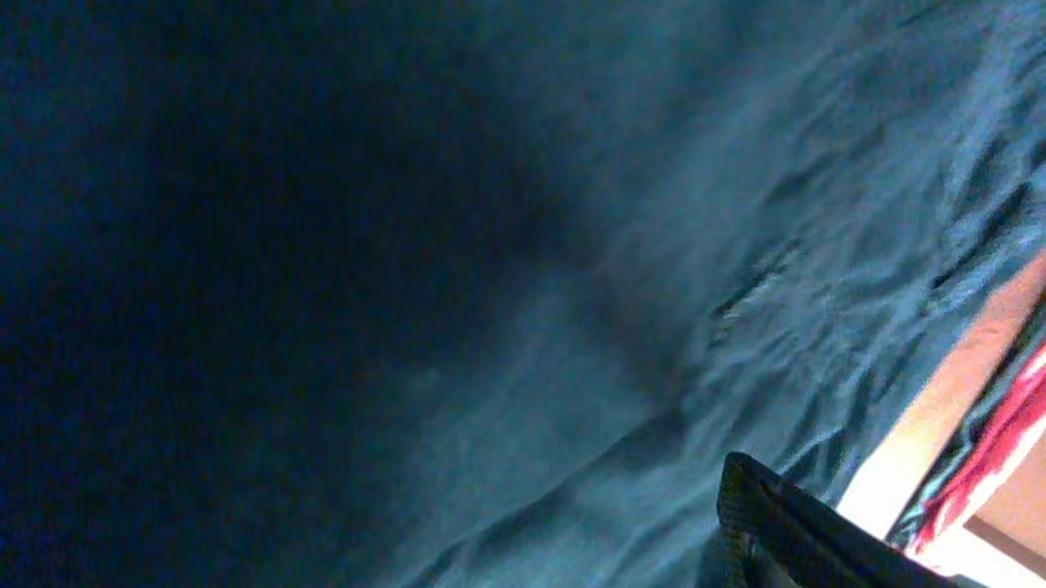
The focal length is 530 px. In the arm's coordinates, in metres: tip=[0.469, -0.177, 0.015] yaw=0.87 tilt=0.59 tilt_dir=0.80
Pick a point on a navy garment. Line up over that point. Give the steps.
Navy garment: pixel (463, 258)
Where the gripper would land: (462, 414)
Offset right in the image ≈ 0.002 m
Offset up in the image ≈ 0.035 m
Image right, in the arm's axes = (cos(yaw), sin(yaw)) = (cos(0.87), sin(0.87)) = (0.645, 0.764)
Image up, in the arm's axes = (-sin(yaw), cos(yaw)) = (-0.764, 0.645)
Move = offset right * image right + offset up * image up = 0.002 * (0.645, 0.764) + 0.035 * (-0.764, 0.645) = (-0.025, 0.024) m
Goal = tip + move = (0.469, -0.177) + (-0.025, 0.024) = (0.444, -0.153) m
Length of the move = sqrt((-0.025)^2 + 0.024^2) = 0.035 m
Already lined up (within 0.02 m)? 0.035 >= 0.02, so no
